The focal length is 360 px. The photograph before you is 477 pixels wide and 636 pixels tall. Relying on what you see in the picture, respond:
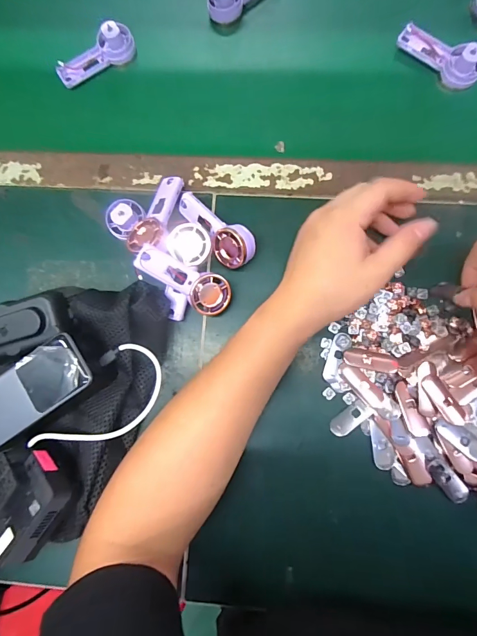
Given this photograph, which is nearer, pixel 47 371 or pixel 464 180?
pixel 47 371

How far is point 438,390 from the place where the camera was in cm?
33.1

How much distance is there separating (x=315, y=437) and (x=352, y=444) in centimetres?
3.6

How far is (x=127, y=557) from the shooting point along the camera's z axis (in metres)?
0.253

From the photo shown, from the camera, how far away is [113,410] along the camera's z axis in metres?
0.334

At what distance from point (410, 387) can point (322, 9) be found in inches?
17.51

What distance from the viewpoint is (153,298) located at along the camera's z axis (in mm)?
338

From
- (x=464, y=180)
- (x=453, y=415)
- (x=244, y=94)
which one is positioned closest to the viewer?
(x=453, y=415)

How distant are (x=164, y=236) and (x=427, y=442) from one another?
0.316 meters

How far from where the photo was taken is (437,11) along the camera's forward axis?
41.6cm

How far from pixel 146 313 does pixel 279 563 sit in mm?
269

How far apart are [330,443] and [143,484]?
0.585ft

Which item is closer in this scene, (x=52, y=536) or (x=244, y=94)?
(x=52, y=536)

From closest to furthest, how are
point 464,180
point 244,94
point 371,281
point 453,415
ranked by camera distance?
point 371,281
point 453,415
point 464,180
point 244,94

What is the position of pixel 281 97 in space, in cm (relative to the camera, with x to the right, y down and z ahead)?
(5.4, -27.7, 44.6)

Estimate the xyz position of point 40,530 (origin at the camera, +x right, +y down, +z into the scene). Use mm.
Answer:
(-167, 179, 300)

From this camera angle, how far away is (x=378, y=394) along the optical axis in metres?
0.343

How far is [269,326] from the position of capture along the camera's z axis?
29.5cm

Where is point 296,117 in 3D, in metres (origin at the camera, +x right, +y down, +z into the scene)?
(0.075, -0.258, 0.460)

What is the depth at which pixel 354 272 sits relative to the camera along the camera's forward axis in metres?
0.289

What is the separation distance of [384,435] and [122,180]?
377mm

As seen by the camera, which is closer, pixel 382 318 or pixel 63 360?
pixel 63 360

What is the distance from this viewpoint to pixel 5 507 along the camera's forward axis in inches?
11.55
